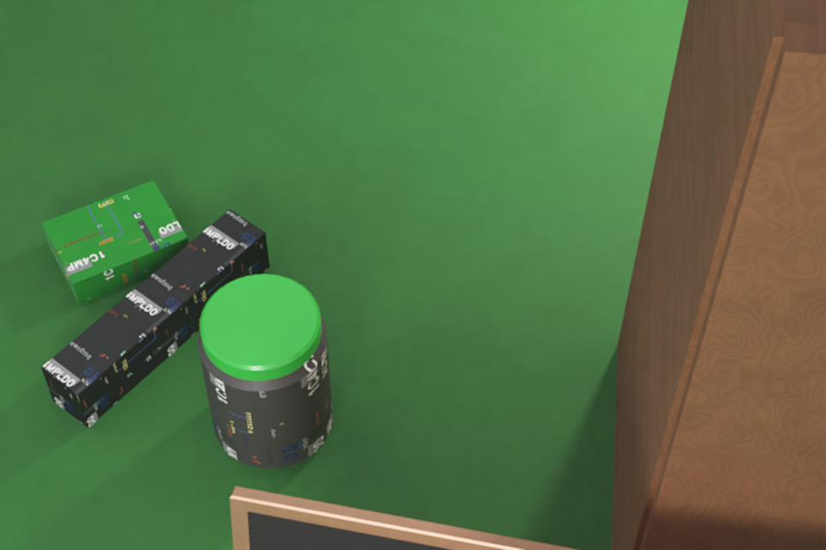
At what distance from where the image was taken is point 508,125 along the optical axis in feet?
3.759

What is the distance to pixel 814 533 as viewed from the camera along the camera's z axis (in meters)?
0.725

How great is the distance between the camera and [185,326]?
39.12 inches

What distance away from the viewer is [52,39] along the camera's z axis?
1.208m

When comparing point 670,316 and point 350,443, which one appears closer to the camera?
point 670,316

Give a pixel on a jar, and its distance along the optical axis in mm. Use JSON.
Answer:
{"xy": [266, 370], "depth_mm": 850}

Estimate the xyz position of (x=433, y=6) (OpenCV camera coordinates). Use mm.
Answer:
(18, -239, 1238)

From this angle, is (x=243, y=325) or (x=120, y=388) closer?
(x=243, y=325)

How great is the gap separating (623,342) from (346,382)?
0.196 meters

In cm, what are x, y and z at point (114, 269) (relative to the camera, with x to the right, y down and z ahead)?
(-21.9, -0.4, 101.7)

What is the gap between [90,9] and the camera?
1233 millimetres

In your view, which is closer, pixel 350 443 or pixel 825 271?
pixel 825 271

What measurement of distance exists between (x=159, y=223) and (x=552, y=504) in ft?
1.185

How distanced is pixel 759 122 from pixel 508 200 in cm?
58.2

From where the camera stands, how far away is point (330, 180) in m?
1.106

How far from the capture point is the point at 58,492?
0.928 m

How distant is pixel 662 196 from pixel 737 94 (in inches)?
9.78

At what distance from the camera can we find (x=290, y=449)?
919mm
